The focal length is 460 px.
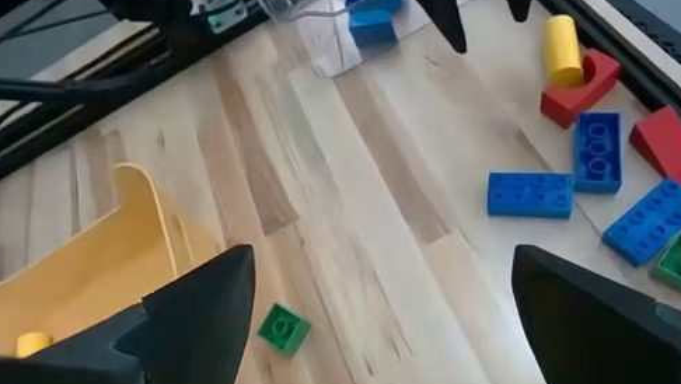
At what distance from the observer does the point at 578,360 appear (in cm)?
8.1

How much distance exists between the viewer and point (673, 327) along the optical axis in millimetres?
66

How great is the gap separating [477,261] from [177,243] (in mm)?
242

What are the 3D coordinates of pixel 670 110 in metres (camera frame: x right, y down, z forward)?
(0.256, -0.064, 0.349)

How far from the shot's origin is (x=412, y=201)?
41.7 centimetres

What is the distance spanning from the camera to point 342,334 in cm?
38.7

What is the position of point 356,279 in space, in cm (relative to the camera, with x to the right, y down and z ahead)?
(1.4, 7.8, 40.3)

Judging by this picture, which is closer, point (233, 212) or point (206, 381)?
point (206, 381)

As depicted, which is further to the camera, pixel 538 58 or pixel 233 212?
pixel 233 212

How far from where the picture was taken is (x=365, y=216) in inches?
16.78

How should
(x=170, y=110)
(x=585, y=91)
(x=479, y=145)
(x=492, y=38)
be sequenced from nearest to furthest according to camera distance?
(x=585, y=91)
(x=479, y=145)
(x=492, y=38)
(x=170, y=110)

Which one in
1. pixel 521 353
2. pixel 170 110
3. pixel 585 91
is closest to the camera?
pixel 521 353

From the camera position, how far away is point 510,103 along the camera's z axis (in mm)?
424

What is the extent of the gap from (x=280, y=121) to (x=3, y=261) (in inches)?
15.89

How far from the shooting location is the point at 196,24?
57.8cm

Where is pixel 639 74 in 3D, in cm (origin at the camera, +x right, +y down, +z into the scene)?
(25.0, -9.8, 37.5)

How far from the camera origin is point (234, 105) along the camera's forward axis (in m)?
0.546

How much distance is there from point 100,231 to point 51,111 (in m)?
0.301

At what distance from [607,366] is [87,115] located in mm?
682

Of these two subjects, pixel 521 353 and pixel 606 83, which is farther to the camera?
pixel 606 83

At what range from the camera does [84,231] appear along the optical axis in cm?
44.0

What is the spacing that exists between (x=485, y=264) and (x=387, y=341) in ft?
0.336

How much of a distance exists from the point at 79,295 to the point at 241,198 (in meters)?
0.213
